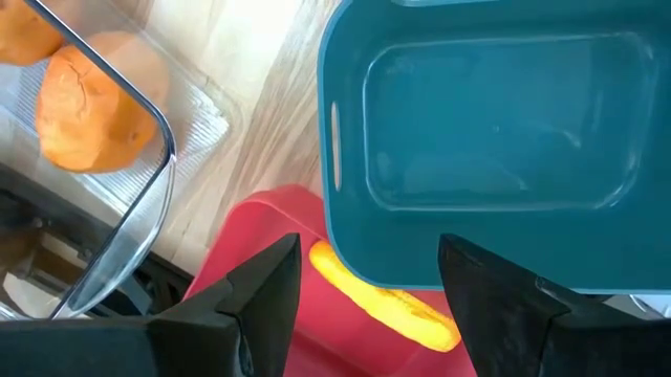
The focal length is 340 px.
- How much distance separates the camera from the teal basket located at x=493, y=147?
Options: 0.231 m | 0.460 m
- 0.231 m
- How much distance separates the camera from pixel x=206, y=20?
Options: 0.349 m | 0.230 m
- 0.230 m
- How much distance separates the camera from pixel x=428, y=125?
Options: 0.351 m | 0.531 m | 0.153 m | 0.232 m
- 0.232 m
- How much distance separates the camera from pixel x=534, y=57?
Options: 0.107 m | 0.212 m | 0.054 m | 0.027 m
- 0.212 m
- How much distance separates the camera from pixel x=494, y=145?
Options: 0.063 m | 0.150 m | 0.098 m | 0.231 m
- 0.231 m
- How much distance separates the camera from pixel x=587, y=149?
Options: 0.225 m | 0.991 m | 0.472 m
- 0.225 m
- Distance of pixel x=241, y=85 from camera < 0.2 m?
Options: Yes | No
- No
